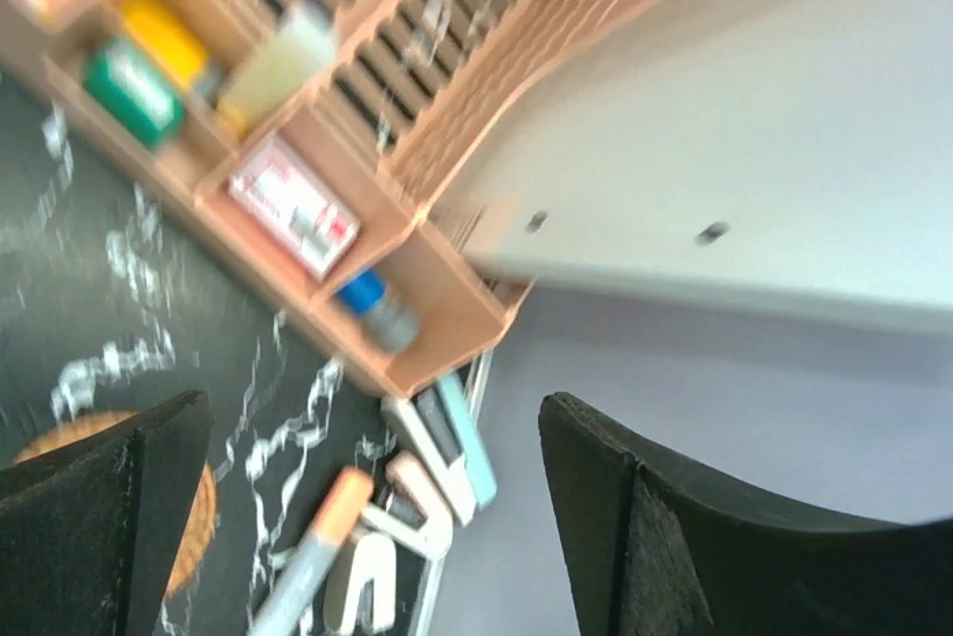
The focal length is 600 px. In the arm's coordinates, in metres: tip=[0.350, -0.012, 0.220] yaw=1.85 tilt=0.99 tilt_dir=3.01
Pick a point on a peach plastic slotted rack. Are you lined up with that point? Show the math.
Peach plastic slotted rack: at (386, 121)
Going straight down, the gripper lands at: (187, 365)
Offset right in the picture ≈ 0.127 m
Offset up in the picture ≈ 0.156 m
Picture right, in the arm's axes = (cos(yaw), sin(yaw)) = (cos(1.85), sin(1.85)) = (-0.276, 0.961)
Picture up, in the arm's axes = (-sin(yaw), cos(yaw)) = (-0.961, -0.276)
Move = offset right × picture right + offset up × picture up = 0.127 × (-0.276, 0.961) + 0.156 × (-0.961, -0.276) = (-0.185, 0.079) m
Goal = tip + move = (0.350, -0.012) + (-0.185, 0.079) = (0.165, 0.067) m
Distance to move = √((-0.185)² + 0.079²) = 0.201 m
Lined up (within 0.02 m)? 0.201 ≥ 0.02, so no
